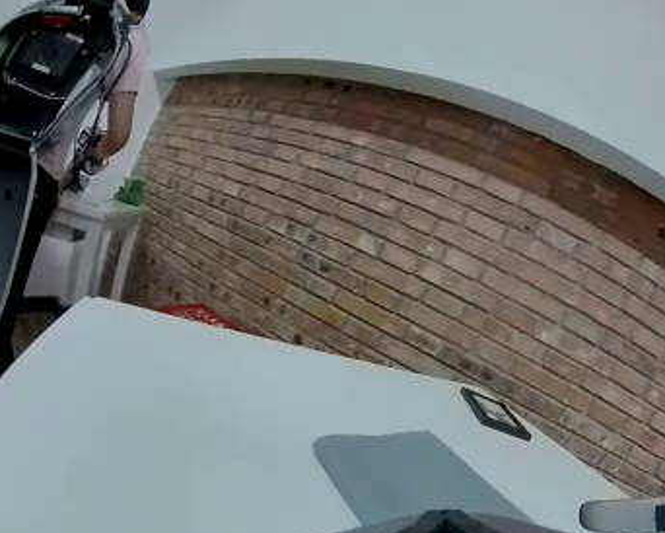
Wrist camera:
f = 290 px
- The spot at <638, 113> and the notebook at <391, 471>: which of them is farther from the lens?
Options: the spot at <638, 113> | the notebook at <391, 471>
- the spot at <638, 113>
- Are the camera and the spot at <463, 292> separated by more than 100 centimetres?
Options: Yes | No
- No
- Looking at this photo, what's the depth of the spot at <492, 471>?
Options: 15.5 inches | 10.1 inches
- 10.1 inches
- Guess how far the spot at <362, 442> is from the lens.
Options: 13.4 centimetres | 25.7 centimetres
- 25.7 centimetres
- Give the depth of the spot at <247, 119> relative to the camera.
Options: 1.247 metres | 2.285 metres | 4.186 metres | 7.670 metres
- 1.247 metres
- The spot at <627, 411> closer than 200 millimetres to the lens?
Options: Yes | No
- No
